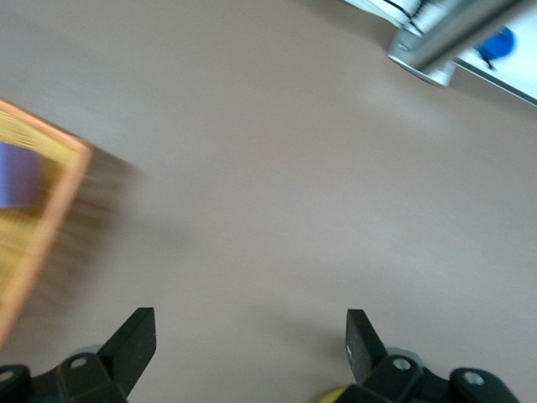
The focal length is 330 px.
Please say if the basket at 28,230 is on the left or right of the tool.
left

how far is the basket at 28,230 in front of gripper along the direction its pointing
187 mm

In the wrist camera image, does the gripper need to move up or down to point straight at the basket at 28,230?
up

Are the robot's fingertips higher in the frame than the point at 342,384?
yes

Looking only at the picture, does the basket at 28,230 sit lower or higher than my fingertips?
higher

